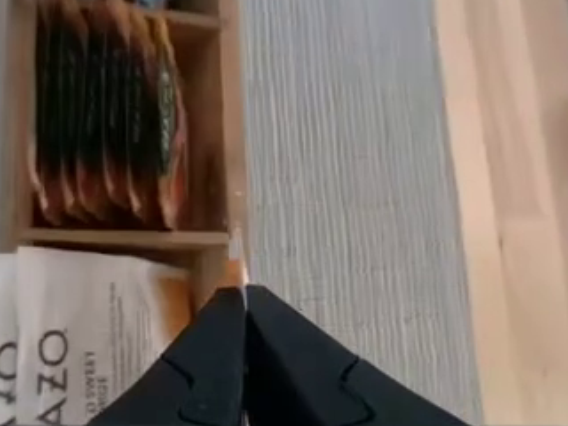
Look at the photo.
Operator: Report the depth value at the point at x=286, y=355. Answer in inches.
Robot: The point at x=286, y=355 is at a depth of 3.1 inches.
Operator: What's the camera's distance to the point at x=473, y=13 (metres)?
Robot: The camera is separated from the point at x=473, y=13 by 0.347 metres.
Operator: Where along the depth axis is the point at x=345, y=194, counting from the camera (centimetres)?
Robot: From the lens, the point at x=345, y=194 is about 29.3 centimetres away.
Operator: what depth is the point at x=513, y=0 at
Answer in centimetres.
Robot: The range from the camera to the point at x=513, y=0 is 36.3 centimetres.
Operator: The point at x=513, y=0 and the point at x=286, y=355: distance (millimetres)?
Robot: The point at x=513, y=0 and the point at x=286, y=355 sit about 346 millimetres from each other.
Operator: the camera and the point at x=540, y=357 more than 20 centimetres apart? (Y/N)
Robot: Y.
